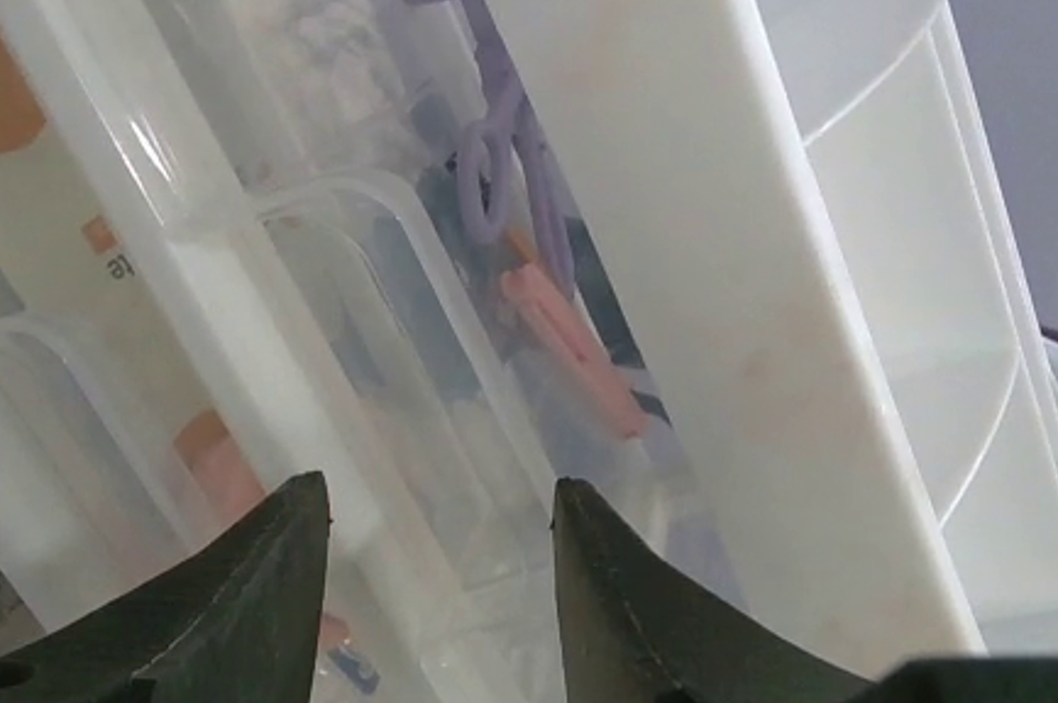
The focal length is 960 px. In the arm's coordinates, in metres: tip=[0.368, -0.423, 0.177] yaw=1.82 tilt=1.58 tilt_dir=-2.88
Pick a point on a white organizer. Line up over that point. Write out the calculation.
White organizer: at (670, 220)
Going straight down, the gripper lands at: (438, 499)
Offset right in the picture ≈ -0.025 m (measured in the arm's xy plane; from this camera angle, the point appears right of the landing spot)
Offset up in the picture ≈ 0.010 m
Picture right, in the arm's axes = (cos(yaw), sin(yaw)) = (cos(1.82), sin(1.82)) = (-0.247, 0.969)
Picture up, in the arm's axes = (-sin(yaw), cos(yaw)) = (-0.969, -0.247)
Move = offset right * picture right + offset up * picture up = -0.025 * (-0.247, 0.969) + 0.010 * (-0.969, -0.247) = (-0.004, -0.027) m
Target = tip + move = (0.368, -0.423) + (-0.004, -0.027) = (0.364, -0.450) m
Distance to move = sqrt((-0.004)^2 + (-0.027)^2) = 0.027 m
Lined up already (within 0.02 m)? 0.027 >= 0.02, so no
